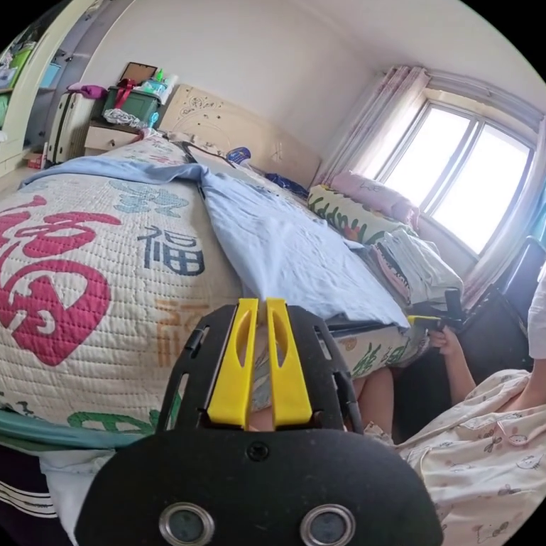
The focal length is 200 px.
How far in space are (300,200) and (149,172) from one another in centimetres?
170.5

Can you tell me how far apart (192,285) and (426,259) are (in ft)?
2.778

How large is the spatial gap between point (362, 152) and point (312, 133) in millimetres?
791

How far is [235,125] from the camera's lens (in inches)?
74.70

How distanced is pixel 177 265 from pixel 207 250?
6.1 cm

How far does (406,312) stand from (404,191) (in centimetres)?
193.4

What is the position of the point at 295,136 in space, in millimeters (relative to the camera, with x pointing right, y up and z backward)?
(304, 1761, -2264)

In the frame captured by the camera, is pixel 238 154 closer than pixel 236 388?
No

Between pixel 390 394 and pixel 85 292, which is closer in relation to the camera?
pixel 85 292

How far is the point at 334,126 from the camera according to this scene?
90.40 inches

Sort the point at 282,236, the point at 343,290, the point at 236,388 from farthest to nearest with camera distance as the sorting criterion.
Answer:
the point at 282,236
the point at 343,290
the point at 236,388

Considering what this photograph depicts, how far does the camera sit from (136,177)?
0.352 metres

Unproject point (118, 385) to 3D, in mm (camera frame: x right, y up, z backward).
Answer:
(-132, -92, -120)

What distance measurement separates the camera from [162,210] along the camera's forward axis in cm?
29.7

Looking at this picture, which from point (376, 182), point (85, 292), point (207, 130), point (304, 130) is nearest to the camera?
point (85, 292)

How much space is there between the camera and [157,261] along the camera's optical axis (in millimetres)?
193

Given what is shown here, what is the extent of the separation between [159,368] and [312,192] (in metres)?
1.850

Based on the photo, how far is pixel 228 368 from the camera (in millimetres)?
73

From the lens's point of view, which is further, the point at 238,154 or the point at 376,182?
the point at 238,154

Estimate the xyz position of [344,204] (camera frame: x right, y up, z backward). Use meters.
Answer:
(0.540, 0.526, -1.441)

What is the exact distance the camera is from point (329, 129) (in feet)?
7.574

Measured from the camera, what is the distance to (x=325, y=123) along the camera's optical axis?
2.234 metres

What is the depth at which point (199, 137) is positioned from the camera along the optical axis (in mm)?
1661
